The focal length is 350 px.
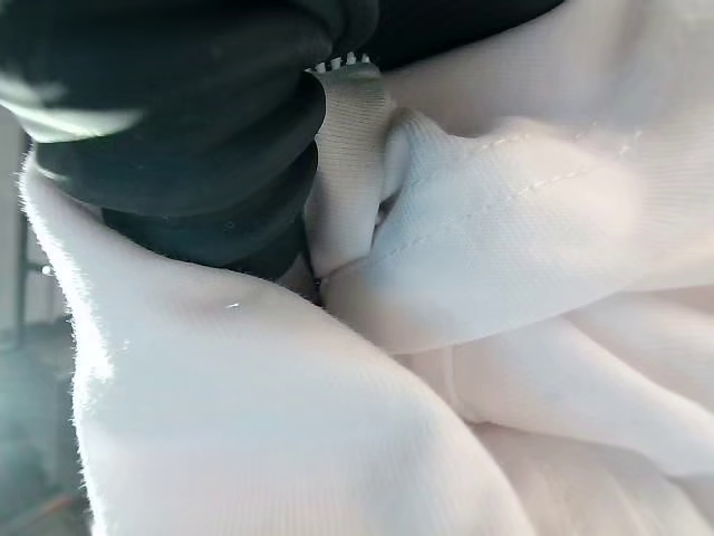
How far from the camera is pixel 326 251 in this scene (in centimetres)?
7.4

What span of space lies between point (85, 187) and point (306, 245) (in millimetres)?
39

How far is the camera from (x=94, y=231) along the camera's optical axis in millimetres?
61

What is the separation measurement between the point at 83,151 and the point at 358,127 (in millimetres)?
45

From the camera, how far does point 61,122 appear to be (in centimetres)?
4.8

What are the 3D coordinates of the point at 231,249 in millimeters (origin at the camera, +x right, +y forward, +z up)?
(-20, 63, 6)

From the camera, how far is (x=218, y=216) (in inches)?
2.42

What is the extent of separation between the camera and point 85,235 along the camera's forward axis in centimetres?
6.0

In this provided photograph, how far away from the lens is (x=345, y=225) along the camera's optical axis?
0.227 ft

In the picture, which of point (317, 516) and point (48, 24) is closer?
point (48, 24)

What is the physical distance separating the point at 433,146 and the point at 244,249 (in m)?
0.038

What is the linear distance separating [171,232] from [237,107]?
2.5 centimetres

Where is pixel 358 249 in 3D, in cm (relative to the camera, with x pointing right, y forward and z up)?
(0.4, 7.2, 0.7)

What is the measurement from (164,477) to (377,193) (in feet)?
0.217

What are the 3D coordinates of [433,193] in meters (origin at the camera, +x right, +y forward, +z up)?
(0.017, 0.063, 0.016)

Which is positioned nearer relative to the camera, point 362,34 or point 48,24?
point 48,24

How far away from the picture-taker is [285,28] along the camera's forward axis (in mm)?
48

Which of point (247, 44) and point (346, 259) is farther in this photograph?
point (346, 259)

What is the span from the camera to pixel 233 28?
45 mm

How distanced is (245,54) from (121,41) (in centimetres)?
1.5

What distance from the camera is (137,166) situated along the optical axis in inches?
2.11
